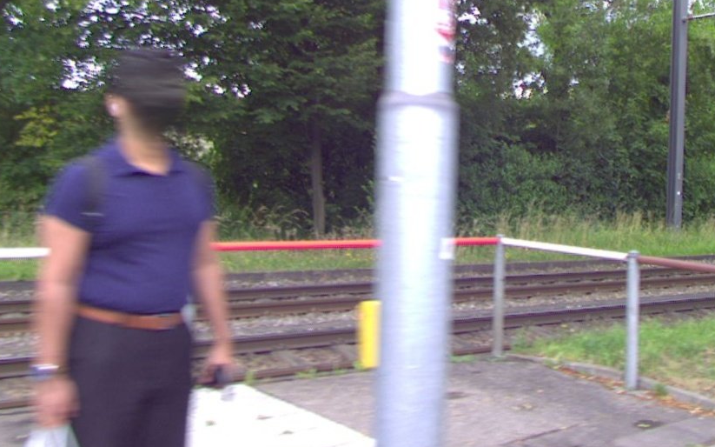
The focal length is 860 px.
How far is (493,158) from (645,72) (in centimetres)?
531

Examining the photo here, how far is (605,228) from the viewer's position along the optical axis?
19.7m

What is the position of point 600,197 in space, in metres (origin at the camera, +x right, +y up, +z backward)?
(6.80, 0.67, -23.53)

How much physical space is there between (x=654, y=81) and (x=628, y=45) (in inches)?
49.6

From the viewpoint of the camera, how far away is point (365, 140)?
22.7 meters

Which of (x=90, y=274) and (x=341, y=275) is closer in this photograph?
(x=90, y=274)

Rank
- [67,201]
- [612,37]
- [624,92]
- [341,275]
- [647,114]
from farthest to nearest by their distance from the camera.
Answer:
[624,92] > [647,114] > [612,37] > [341,275] > [67,201]

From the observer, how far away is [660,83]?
24.6 metres

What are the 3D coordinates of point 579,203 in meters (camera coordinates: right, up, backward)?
(6.18, 0.53, -23.42)

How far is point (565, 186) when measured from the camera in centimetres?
2296

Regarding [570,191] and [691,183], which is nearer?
[570,191]

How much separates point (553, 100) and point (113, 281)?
22.5 metres

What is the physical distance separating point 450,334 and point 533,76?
16305 mm

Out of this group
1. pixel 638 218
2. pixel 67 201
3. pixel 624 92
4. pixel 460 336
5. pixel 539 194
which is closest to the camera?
pixel 67 201

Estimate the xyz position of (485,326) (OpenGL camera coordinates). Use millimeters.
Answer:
(1475, -1130, -9803)

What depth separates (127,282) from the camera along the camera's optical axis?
256 cm

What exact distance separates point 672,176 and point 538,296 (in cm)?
1115

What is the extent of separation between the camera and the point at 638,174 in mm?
23840

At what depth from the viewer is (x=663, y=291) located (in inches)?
532

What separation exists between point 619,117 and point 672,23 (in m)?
3.66

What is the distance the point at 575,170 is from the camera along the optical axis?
2311 centimetres

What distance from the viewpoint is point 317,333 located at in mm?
8758
